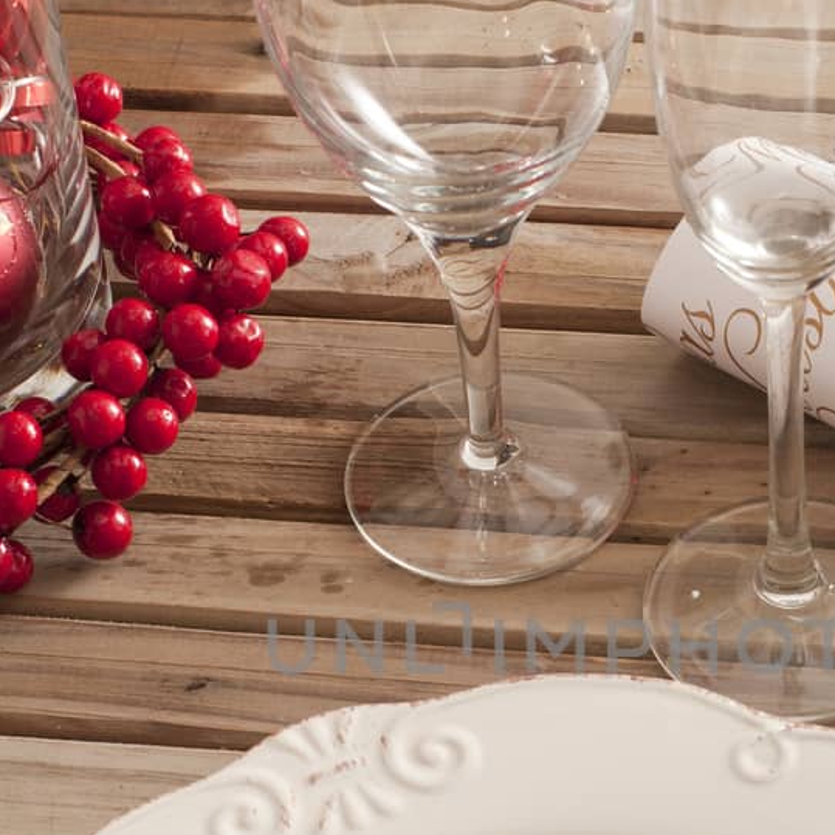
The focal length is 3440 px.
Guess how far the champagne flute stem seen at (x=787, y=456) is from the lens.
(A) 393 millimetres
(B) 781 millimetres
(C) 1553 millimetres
(B) 781 millimetres
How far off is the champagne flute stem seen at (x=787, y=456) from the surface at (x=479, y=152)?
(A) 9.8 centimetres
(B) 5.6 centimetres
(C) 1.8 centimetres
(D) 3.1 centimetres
(A) 9.8 centimetres
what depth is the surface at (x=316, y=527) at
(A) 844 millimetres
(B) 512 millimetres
(A) 844 millimetres
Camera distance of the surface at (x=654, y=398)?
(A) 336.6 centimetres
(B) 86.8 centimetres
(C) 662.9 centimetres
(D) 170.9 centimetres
(B) 86.8 centimetres
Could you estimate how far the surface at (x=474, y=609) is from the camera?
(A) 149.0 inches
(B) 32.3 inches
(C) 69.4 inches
(B) 32.3 inches
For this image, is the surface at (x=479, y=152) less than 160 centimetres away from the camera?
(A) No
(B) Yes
(B) Yes
